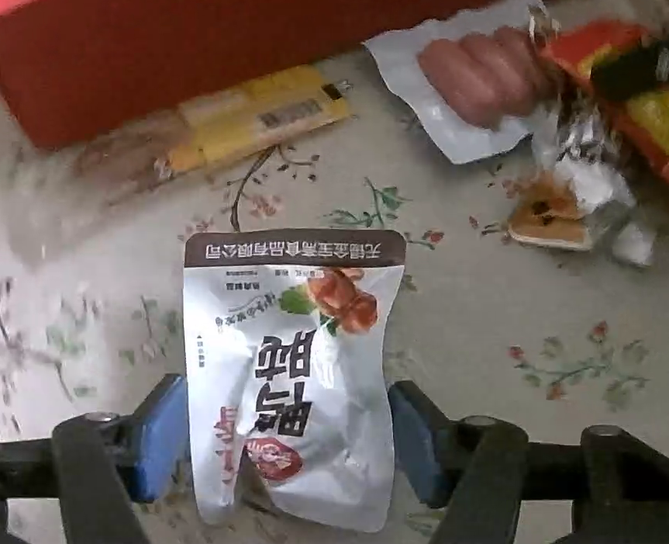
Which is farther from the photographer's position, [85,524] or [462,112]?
[462,112]

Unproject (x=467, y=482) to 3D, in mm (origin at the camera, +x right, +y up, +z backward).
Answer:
(21, -32, -82)

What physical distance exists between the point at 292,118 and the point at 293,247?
0.204 feet

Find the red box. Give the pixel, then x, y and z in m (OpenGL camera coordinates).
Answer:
[284,29], at (-0.017, 0.088, -0.197)

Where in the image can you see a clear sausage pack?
(477,83)

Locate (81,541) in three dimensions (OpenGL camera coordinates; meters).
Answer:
(-0.031, -0.034, -0.062)

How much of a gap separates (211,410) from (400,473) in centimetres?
5.7

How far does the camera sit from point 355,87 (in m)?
0.21

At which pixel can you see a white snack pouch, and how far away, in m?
[291, 378], 0.148 m

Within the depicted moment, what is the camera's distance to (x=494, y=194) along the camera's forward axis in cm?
19.8

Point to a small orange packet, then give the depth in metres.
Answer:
[547,223], 0.186 metres

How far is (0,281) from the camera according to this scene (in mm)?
180

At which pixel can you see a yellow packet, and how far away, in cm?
(253, 122), 20.1 cm

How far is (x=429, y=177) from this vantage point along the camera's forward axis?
0.20 meters

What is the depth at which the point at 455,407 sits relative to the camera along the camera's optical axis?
0.17 metres

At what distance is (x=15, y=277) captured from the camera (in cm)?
18.1

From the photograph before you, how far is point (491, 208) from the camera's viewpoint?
196 mm

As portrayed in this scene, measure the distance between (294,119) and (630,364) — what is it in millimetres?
145

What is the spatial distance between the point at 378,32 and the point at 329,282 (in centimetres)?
11.5

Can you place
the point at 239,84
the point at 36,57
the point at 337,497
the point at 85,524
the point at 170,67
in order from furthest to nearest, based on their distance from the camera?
1. the point at 239,84
2. the point at 170,67
3. the point at 36,57
4. the point at 337,497
5. the point at 85,524

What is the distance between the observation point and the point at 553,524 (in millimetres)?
151
